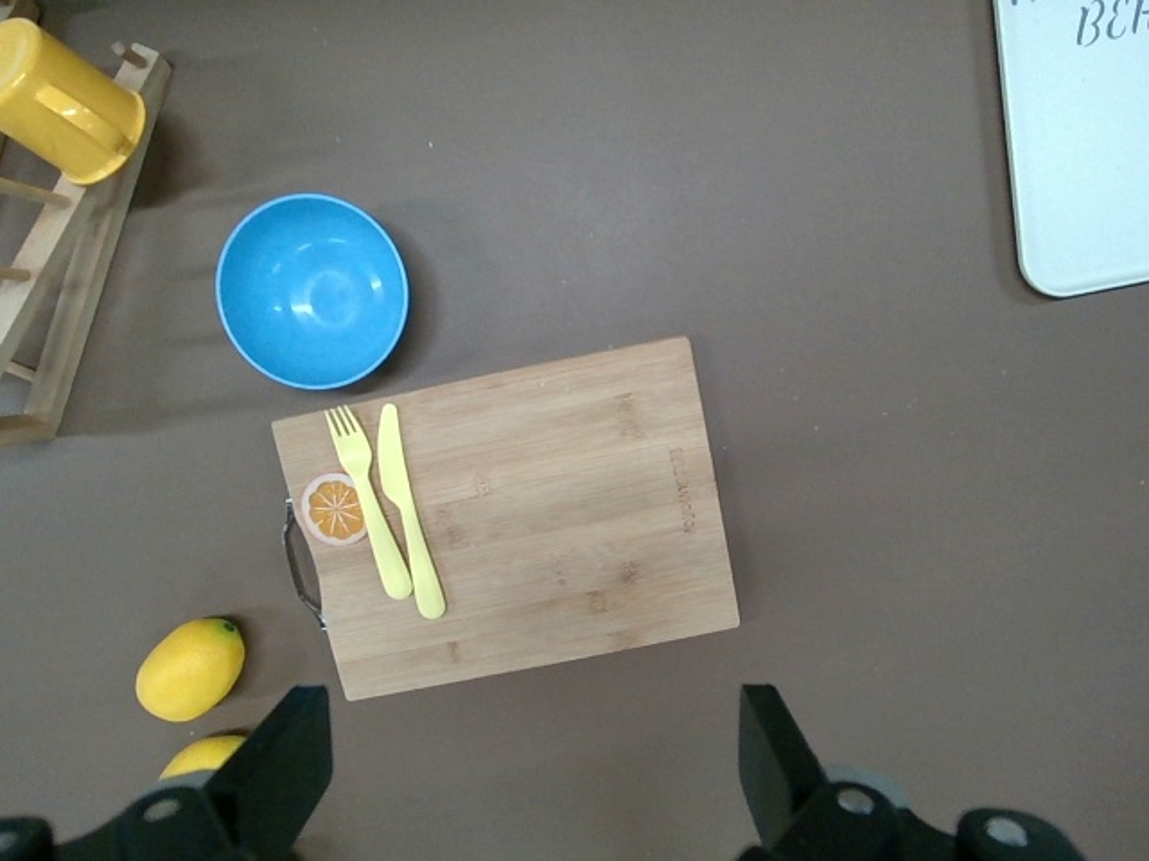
The orange @ <333, 515> is approximately 0.045 m in width.
